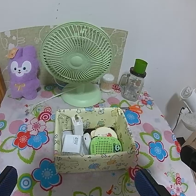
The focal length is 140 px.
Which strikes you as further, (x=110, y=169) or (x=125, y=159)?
(x=110, y=169)

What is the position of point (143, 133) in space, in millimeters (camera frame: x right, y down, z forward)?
(172, 123, 495)

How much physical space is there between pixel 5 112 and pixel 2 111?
0.61 inches

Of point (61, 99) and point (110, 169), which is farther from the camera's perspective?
point (61, 99)

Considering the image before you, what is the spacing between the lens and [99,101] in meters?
0.60

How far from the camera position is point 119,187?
323 millimetres

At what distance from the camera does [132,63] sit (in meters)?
0.69

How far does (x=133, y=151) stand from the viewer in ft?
1.02

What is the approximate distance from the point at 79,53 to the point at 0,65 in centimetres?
40.8

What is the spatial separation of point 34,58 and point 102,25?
0.31 meters

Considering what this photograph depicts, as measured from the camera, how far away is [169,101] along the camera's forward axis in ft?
3.06

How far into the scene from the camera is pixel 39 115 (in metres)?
0.48

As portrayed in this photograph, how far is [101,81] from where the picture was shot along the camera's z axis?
654 mm

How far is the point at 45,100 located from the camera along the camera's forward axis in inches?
21.74

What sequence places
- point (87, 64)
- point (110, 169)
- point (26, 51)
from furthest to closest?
point (26, 51) > point (87, 64) > point (110, 169)

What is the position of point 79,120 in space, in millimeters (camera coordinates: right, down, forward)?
(-51, 61, 386)

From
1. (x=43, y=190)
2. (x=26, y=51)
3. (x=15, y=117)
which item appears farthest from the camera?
(x=26, y=51)

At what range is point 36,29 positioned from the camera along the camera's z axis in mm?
482

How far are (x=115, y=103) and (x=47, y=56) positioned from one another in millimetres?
340

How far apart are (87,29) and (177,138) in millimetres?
1548

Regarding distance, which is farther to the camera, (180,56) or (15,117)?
(180,56)

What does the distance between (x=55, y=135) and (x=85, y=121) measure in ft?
0.42

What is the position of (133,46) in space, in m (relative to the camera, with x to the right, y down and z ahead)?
(0.173, -0.253, 0.632)
